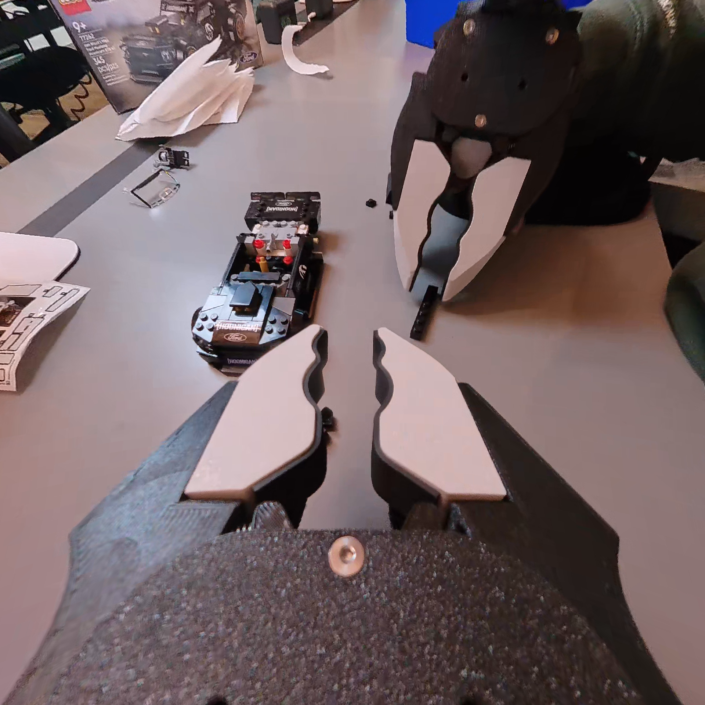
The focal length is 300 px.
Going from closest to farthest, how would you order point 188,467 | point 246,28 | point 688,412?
point 188,467
point 688,412
point 246,28

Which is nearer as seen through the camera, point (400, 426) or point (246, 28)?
point (400, 426)

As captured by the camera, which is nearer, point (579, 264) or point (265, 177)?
point (579, 264)

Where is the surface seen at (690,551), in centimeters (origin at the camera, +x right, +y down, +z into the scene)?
(16.1, 9.5, 14.1)

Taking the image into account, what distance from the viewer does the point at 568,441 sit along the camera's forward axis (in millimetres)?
171

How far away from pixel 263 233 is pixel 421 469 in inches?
9.43

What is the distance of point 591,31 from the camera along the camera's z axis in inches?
7.33

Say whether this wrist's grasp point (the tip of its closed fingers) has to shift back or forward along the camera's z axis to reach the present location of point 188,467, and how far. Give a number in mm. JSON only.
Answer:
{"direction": "back", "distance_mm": 77}

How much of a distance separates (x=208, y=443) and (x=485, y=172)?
0.203 meters

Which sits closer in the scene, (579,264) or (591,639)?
(591,639)

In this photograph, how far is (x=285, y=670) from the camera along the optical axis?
0.125ft

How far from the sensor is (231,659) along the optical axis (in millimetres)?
39

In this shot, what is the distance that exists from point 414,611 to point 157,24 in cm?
69.4

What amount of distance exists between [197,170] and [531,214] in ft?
1.229

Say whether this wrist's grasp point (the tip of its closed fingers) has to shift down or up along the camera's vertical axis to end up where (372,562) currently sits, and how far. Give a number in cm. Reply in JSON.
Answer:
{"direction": "down", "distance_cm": 4.4}

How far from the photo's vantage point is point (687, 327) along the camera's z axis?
19.7cm

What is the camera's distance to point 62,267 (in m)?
0.275

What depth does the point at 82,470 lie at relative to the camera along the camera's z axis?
7.07 inches

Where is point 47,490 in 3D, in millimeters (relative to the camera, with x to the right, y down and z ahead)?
(-181, 82, 175)

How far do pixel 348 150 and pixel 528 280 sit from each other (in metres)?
0.270

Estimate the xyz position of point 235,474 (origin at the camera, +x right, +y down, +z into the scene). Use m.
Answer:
(-0.026, 0.027, 0.066)

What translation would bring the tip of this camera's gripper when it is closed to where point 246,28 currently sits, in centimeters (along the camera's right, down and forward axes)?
(-17.3, -52.2, 34.2)

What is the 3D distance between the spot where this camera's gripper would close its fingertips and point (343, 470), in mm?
82

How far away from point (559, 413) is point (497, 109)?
0.580 ft

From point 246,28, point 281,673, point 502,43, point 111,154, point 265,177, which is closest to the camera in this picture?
point 281,673

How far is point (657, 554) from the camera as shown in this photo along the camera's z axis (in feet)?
0.463

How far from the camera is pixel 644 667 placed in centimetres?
4.2
